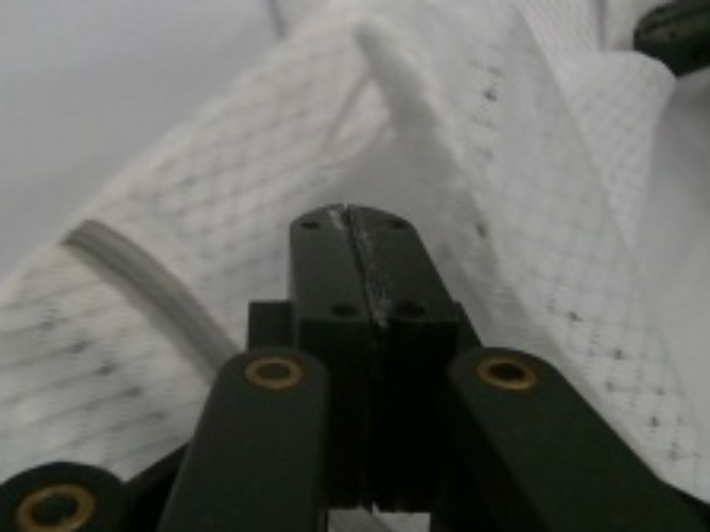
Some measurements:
[request] Which has the larger distance to the camera, point 262,43 or point 584,27?
[reply] Point 584,27
[request] What's the distance from my viewpoint to point 335,78? No need to be exact. Don't use digits.
[reply] Eighteen centimetres
[request] Estimate the distance from the camera to point 702,58. No need to be exact. Don't use digits.
[reply] Twenty-seven centimetres
